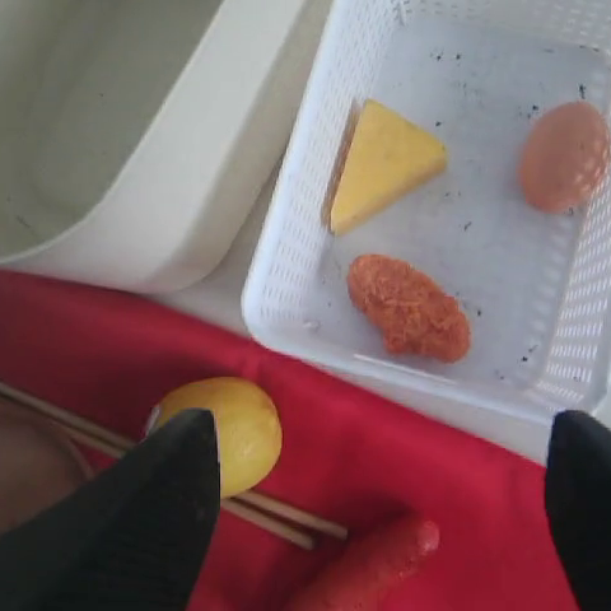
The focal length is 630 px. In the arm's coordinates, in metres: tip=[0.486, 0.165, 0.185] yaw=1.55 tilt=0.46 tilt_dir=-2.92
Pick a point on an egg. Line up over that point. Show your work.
Egg: pixel (565, 153)
Spot straight below the gripper: (415, 398)
Gap right in the image ≈ 0.068 m
Gap up in the image ≈ 0.112 m
Image right, in the arm's axes = (cos(yaw), sin(yaw)) = (cos(1.55), sin(1.55)) = (0.021, 1.000)
Image up, in the arm's axes = (-sin(yaw), cos(yaw)) = (-1.000, 0.021)
Move = gap right × image right + gap up × image up = 0.068 × (0.021, 1.000) + 0.112 × (-1.000, 0.021) = (-0.111, 0.070) m
Goal = tip + move = (0.486, 0.165) + (-0.111, 0.070) = (0.375, 0.235) m
Length of the move = √((-0.111)² + 0.070²) = 0.131 m
Already lined up (within 0.02 m)? 0.131 ≥ 0.02, so no
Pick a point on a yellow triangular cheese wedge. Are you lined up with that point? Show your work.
Yellow triangular cheese wedge: pixel (392, 155)
Spot straight below the gripper: (415, 398)
Gap right in the image ≈ -0.015 m
Gap up in the image ≈ 0.114 m
Image right, in the arm's axes = (cos(yaw), sin(yaw)) = (cos(1.55), sin(1.55)) = (0.021, 1.000)
Image up, in the arm's axes = (-sin(yaw), cos(yaw)) = (-1.000, 0.021)
Move = gap right × image right + gap up × image up = -0.015 × (0.021, 1.000) + 0.114 × (-1.000, 0.021) = (-0.114, -0.013) m
Goal = tip + move = (0.486, 0.165) + (-0.114, -0.013) = (0.372, 0.152) m
Length of the move = √((-0.114)² + (-0.013)²) = 0.115 m
Lined up (within 0.02 m)? 0.115 ≥ 0.02, so no
